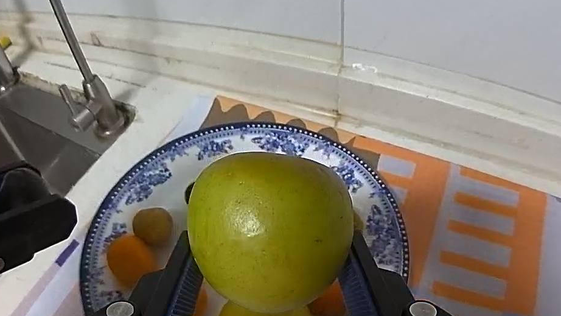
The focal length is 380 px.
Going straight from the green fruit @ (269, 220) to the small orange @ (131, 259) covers 6.4 inches.
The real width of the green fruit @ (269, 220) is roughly 1.8 inches.
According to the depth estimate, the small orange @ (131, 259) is 8.5 inches from the camera.
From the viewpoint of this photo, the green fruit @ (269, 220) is 3.6 inches away.
